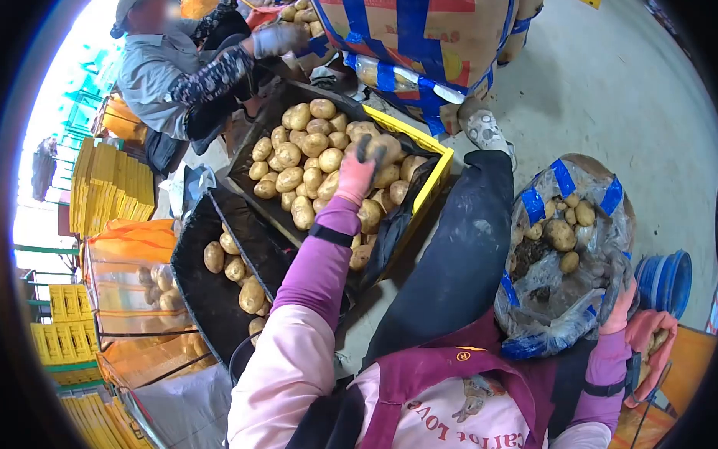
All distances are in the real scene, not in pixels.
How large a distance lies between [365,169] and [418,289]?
237 mm

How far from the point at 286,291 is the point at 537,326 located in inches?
19.69

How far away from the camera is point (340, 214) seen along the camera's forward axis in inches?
16.33

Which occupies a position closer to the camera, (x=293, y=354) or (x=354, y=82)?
(x=293, y=354)

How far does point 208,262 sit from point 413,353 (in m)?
0.666

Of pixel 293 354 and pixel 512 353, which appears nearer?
pixel 293 354

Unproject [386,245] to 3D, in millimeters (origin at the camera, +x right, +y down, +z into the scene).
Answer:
(58, 45, 502)

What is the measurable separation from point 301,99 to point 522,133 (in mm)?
787

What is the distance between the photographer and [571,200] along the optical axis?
47.2 cm

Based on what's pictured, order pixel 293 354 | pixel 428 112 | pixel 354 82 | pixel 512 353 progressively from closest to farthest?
pixel 293 354
pixel 512 353
pixel 428 112
pixel 354 82

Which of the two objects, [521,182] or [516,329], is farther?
[521,182]

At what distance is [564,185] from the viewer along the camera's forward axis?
37.3 cm

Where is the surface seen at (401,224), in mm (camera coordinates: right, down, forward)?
(89, 0, 489)

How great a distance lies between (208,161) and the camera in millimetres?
1045

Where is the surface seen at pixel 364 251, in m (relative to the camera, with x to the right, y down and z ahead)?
(0.014, 0.066, 0.589)

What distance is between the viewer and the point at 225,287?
2.331ft

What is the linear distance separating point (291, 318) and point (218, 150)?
1.111 m

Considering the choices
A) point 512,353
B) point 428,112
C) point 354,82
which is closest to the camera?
point 512,353

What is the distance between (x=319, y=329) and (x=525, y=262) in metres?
0.627

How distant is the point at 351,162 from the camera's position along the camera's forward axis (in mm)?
449

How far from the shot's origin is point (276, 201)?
2.401ft

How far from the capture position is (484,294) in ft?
1.003

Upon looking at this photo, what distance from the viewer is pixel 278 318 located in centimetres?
28.9
